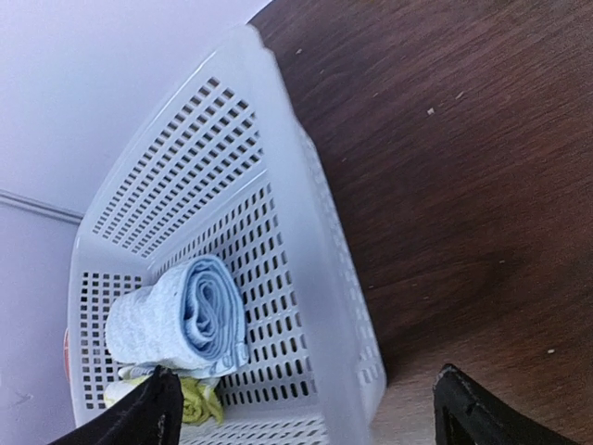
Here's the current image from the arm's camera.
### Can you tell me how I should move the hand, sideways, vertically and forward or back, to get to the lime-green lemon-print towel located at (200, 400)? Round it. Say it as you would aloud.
Eight centimetres to the left, thirteen centimetres down and eight centimetres forward.

